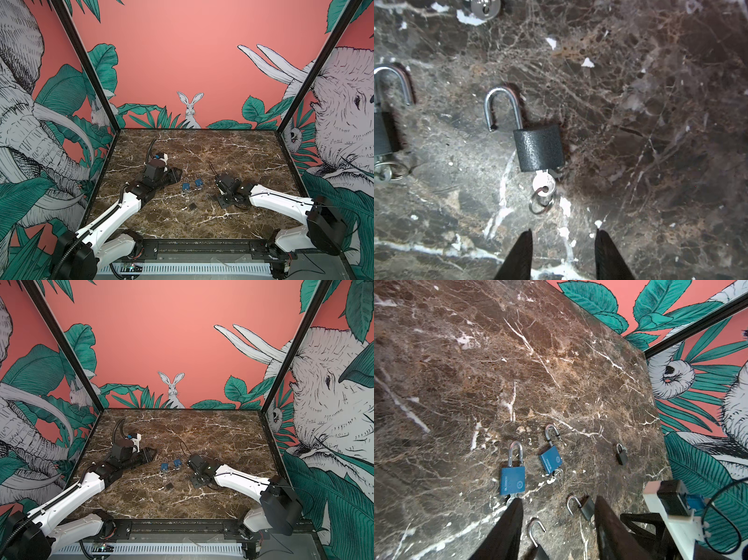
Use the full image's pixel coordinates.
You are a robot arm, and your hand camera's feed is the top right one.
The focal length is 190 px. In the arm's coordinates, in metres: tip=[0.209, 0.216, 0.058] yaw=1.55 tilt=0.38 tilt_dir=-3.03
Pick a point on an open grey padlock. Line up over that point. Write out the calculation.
Open grey padlock: pixel (539, 149)
Where the gripper would land: (563, 200)
Error right in the picture ≈ -0.016 m
Error up in the picture ≈ 0.039 m
Picture right, in the arm's axes = (cos(yaw), sin(yaw)) = (cos(1.55), sin(1.55)) = (0.021, 1.000)
Picture up, in the arm's axes = (-sin(yaw), cos(yaw)) = (-1.000, 0.021)
Move = error right × picture right + error up × picture up = -0.016 × (0.021, 1.000) + 0.039 × (-1.000, 0.021) = (-0.039, -0.015) m
Goal = tip + move = (0.209, 0.216) + (-0.039, -0.015) = (0.170, 0.201) m
Distance to move = √((-0.039)² + (-0.015)²) = 0.042 m
Lined up before moving (within 0.02 m)? 0.042 ≥ 0.02, so no
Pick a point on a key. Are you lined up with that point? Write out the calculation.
Key: pixel (544, 184)
Where the gripper would land: (563, 200)
Error right in the picture ≈ -0.014 m
Error up in the picture ≈ 0.012 m
Picture right, in the arm's axes = (cos(yaw), sin(yaw)) = (cos(1.55), sin(1.55)) = (0.021, 1.000)
Picture up, in the arm's axes = (-sin(yaw), cos(yaw)) = (-1.000, 0.021)
Move = error right × picture right + error up × picture up = -0.014 × (0.021, 1.000) + 0.012 × (-1.000, 0.021) = (-0.012, -0.014) m
Goal = tip + move = (0.209, 0.216) + (-0.012, -0.014) = (0.197, 0.202) m
Distance to move = √((-0.012)² + (-0.014)²) = 0.018 m
Lined up (within 0.02 m)? 0.018 < 0.02, so yes
